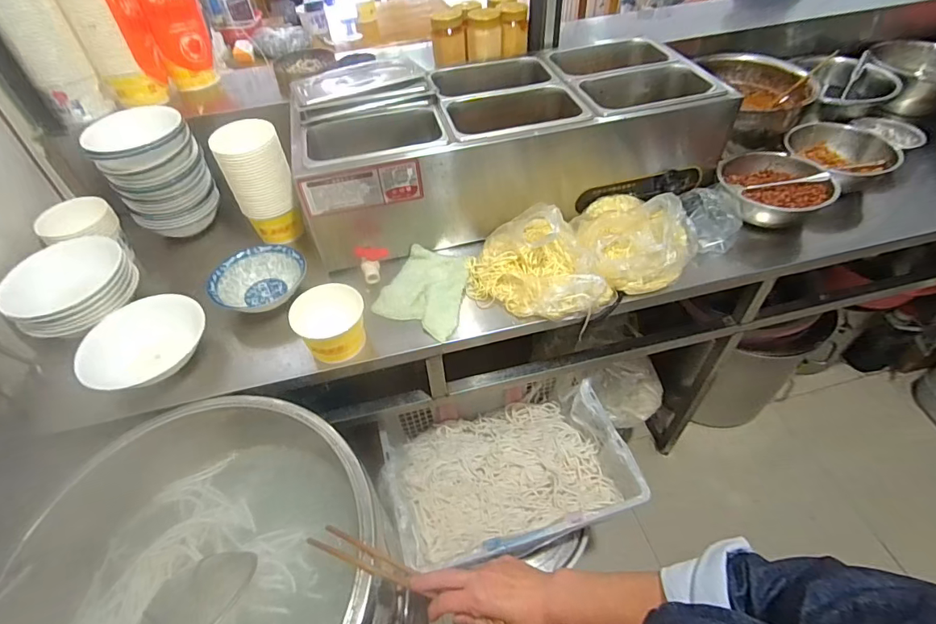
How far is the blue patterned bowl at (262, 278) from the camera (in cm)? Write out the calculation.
Edges: (208, 278), (304, 278)
Physical size ~ 18.5 cm
Size in the image = 304 - 208 = 96 px
Focal length ~ 470 px
Depth = focal length * physical size / size in the image = 470 * 18.5 / 96 = 90.6 cm
